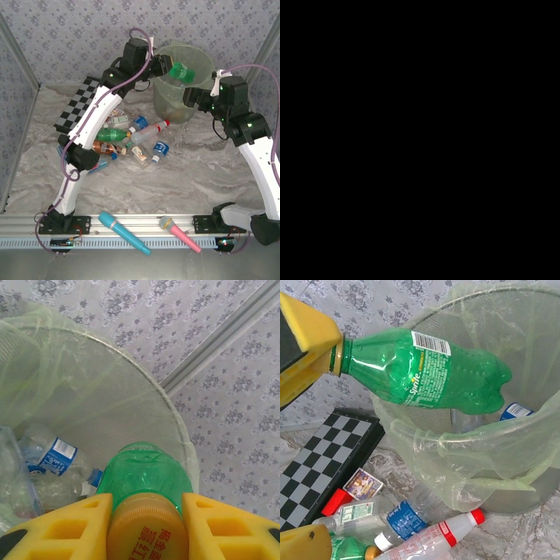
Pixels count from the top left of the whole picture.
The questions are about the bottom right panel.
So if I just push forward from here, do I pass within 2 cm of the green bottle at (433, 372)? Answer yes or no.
No

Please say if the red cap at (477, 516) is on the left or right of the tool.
Right

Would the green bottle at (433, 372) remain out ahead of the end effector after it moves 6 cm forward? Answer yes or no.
Yes

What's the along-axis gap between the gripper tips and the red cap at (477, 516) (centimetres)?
27.5 cm

